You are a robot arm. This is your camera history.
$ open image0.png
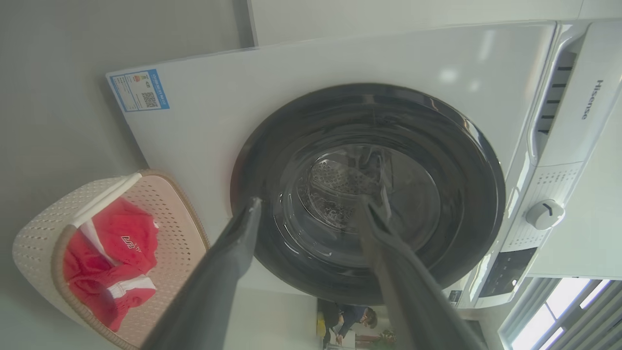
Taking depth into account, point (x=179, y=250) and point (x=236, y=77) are 0.40 m apart.
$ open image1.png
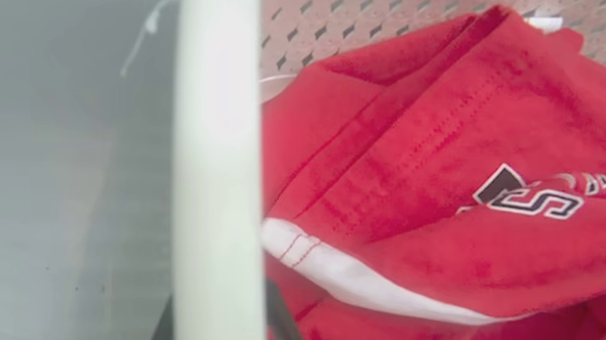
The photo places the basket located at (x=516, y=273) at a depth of 0.18 m.
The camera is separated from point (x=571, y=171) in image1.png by 0.21 m.
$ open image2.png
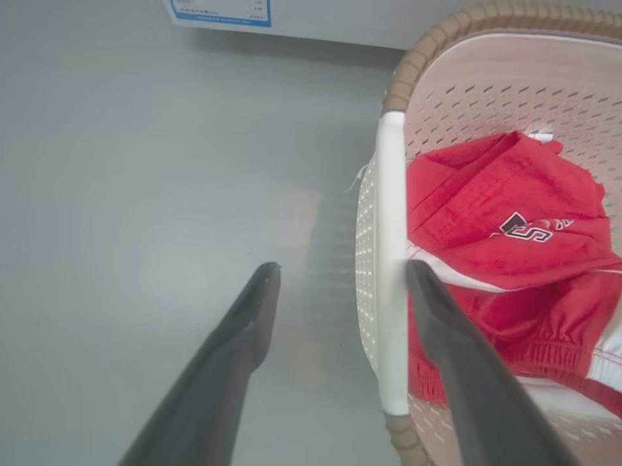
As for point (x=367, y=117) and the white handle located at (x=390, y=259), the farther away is point (x=367, y=117).
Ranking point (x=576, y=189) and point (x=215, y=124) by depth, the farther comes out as point (x=215, y=124).
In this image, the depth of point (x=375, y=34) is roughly 0.25 m.
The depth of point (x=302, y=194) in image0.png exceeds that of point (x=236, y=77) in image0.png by 0.13 m.
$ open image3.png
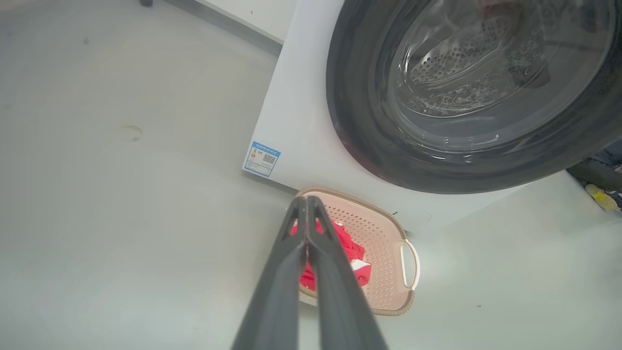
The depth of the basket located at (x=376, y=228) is 0.62 m.
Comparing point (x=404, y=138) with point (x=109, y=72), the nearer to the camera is point (x=404, y=138).
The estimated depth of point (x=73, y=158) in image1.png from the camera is 0.23 m.
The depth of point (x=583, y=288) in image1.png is 0.17 m.
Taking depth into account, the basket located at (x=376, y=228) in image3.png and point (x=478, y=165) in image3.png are 0.28 m apart.
